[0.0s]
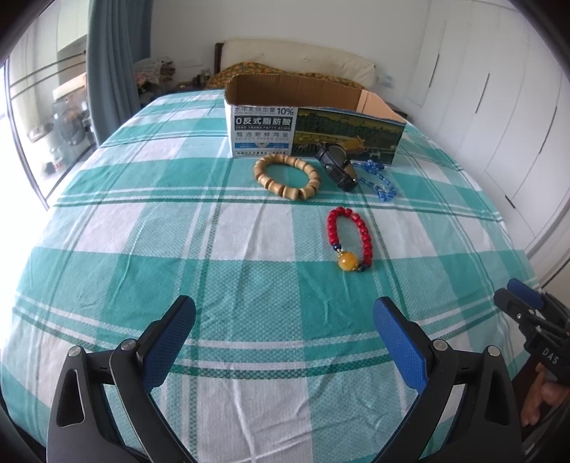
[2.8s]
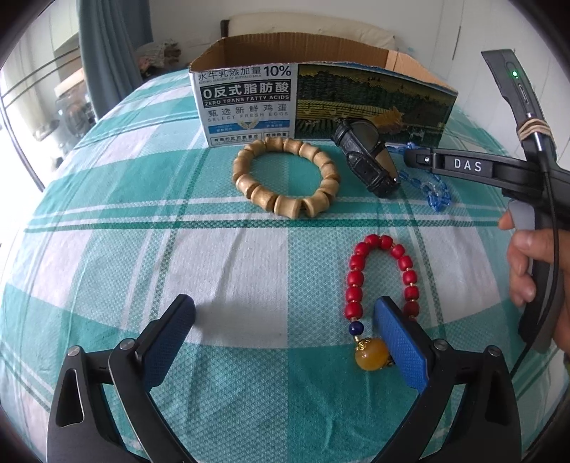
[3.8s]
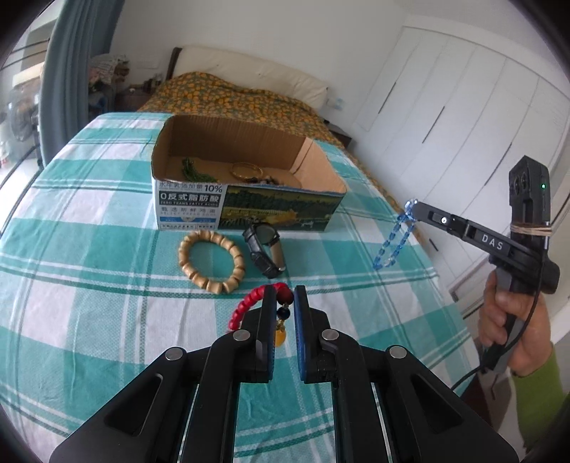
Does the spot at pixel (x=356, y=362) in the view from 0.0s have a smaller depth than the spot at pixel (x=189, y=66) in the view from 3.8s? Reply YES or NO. YES
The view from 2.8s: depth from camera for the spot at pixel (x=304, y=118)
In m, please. 0.178
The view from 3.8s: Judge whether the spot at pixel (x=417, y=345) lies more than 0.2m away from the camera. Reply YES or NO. YES
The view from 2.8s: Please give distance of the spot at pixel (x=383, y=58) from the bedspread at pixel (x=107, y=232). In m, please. 0.451
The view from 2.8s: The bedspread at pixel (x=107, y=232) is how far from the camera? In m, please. 0.137
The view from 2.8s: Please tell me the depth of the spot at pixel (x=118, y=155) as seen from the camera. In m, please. 0.199
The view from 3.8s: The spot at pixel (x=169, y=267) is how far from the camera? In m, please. 0.231
